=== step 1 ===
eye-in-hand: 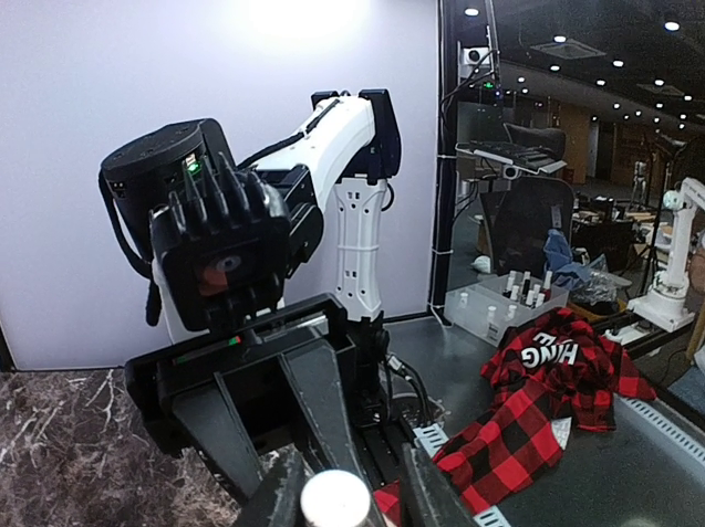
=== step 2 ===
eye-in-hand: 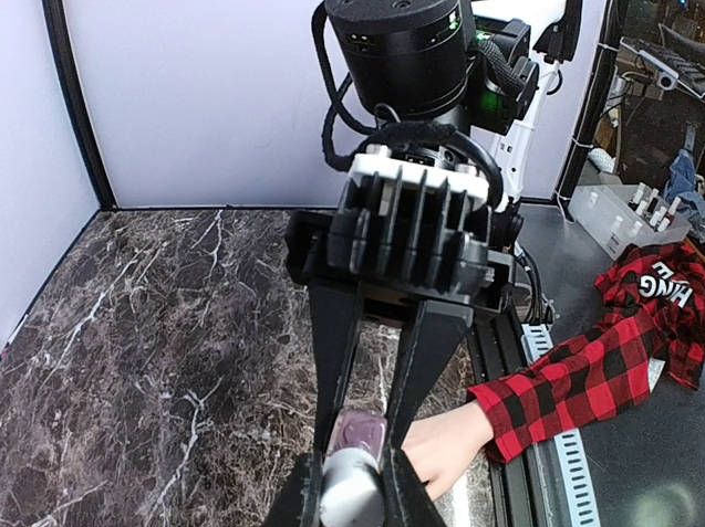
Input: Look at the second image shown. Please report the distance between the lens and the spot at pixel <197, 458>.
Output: 13.9 inches
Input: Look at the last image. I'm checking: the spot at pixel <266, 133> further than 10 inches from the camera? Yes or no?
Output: Yes
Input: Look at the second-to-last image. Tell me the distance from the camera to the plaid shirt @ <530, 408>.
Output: 18.2 inches
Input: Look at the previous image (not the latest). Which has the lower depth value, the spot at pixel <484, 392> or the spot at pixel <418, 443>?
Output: The spot at pixel <418, 443>
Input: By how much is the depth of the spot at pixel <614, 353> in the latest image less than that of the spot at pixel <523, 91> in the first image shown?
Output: 138.6 inches
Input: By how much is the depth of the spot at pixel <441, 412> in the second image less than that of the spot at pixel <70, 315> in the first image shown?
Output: 8.7 inches
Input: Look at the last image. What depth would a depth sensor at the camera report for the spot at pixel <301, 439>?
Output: 15.0 inches
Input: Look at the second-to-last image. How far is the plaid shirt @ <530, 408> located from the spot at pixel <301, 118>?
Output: 23.6 inches
